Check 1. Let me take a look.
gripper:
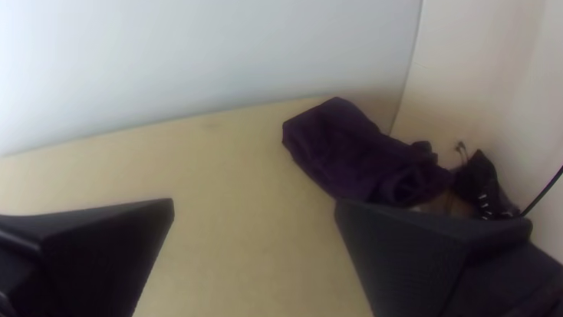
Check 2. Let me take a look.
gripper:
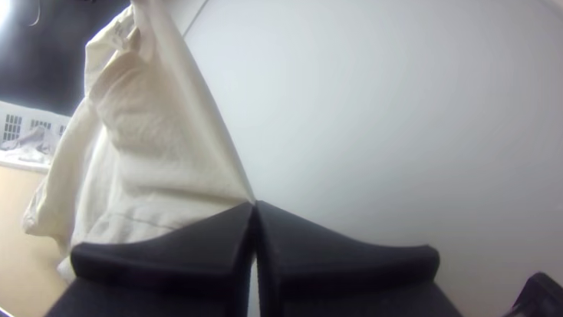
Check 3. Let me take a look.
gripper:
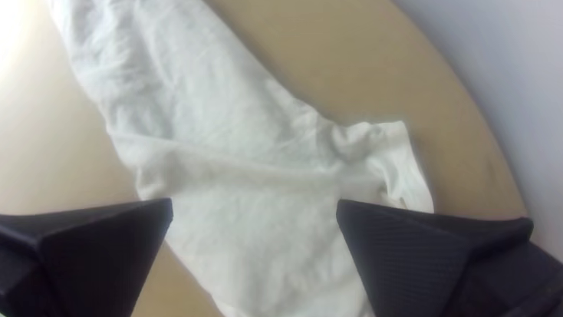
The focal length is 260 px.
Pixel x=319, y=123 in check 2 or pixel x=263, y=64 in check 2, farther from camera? pixel x=263, y=64 in check 2
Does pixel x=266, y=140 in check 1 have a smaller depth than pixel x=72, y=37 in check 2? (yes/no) Yes.
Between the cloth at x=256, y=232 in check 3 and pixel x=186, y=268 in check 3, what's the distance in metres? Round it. 0.07
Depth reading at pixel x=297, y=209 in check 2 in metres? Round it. 0.64
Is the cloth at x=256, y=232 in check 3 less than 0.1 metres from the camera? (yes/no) No.
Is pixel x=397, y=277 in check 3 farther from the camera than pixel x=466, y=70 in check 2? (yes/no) No.
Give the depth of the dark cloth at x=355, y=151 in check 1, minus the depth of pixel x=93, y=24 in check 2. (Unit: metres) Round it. -0.57
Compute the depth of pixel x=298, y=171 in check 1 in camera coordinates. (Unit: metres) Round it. 0.45
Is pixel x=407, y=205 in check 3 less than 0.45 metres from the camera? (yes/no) Yes.
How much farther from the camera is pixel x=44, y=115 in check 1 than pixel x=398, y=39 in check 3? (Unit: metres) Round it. 0.25
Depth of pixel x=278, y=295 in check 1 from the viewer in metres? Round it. 0.31
